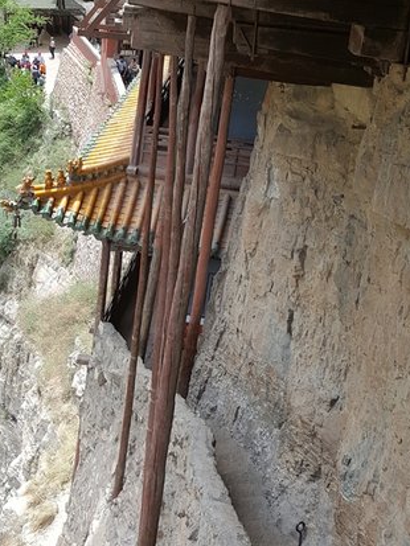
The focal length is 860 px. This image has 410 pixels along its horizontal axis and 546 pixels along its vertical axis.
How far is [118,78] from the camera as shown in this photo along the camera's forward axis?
16.6 metres

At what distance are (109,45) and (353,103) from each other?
12.8 m

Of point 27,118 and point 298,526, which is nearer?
point 298,526

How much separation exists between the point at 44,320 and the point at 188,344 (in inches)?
262

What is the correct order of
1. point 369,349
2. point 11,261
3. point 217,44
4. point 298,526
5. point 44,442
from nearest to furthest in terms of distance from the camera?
point 217,44 → point 369,349 → point 298,526 → point 44,442 → point 11,261

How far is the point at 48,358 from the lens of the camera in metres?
13.4

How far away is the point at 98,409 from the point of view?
8371 millimetres

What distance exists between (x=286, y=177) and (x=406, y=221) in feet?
7.79

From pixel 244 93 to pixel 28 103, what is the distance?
13387 mm

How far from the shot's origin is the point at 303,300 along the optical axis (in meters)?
6.51

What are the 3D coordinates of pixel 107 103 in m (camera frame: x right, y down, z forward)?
(-1.90, -3.30, 16.52)

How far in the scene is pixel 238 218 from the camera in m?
8.17

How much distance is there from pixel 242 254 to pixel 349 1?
3670 millimetres

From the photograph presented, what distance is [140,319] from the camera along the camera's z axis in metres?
6.71

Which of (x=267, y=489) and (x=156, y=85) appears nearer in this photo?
(x=267, y=489)

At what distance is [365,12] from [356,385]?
2.37 metres

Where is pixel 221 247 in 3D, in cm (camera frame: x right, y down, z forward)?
(16, -25, 856)

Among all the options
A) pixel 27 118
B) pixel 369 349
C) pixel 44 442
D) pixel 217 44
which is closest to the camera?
pixel 217 44

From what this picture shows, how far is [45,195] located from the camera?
8280mm

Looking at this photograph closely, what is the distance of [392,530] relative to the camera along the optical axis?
466 cm

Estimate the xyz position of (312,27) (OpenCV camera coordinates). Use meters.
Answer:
(0.66, -1.51, 5.16)

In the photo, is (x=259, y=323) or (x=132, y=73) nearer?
(x=259, y=323)

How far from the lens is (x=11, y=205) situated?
8664 millimetres
